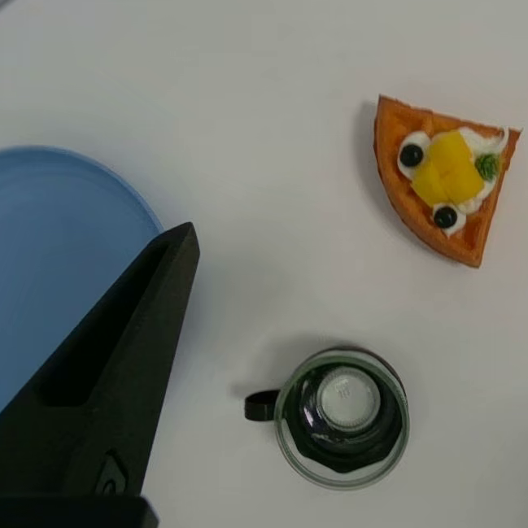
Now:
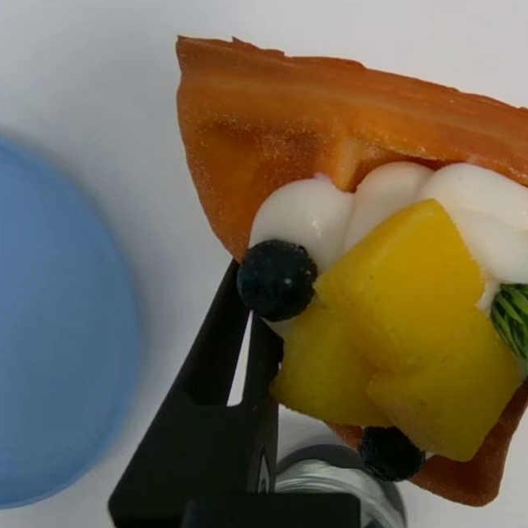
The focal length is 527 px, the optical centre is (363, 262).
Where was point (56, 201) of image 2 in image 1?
[116, 207]
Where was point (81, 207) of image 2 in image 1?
[136, 208]
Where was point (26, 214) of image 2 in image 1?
[92, 221]
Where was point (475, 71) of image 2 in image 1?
[402, 74]
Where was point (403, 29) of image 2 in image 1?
[351, 55]
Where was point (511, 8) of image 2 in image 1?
[419, 32]
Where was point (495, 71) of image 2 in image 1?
[416, 72]
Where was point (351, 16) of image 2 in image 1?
[315, 52]
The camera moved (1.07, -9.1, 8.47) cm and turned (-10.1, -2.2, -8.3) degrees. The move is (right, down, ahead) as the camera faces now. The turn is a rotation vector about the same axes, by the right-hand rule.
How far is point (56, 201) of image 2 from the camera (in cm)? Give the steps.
In image 1: (116, 207)
Lens distortion: small
Without the rotation = (116, 207) rotated by (10.1, 2.2, 8.3) degrees = (148, 77)
Disparity in y = 77 − 201 = -124 px
Pixels from centre = 77 − 262 = -185 px
Depth = (focal length × move down − pixels from centre × move ahead) / disparity = (527 × (-9.1) − (-185) × 8.47) / (-124) = (-4795.7 − (-1566.95)) / (-124) = -3228.75 / (-124) = 26.0 cm
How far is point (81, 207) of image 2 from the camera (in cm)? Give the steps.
In image 1: (136, 208)
Lens distortion: small
Without the rotation = (136, 208) rotated by (10.1, 2.2, 8.3) degrees = (168, 81)
Disparity in y = 81 − 207 = -126 px
Pixels from centre = 81 − 262 = -181 px
Depth = (focal length × move down − pixels from centre × move ahead) / disparity = (527 × (-9.1) − (-181) × 8.47) / (-126) = (-4795.7 − (-1533.07)) / (-126) = -3262.63 / (-126) = 25.9 cm
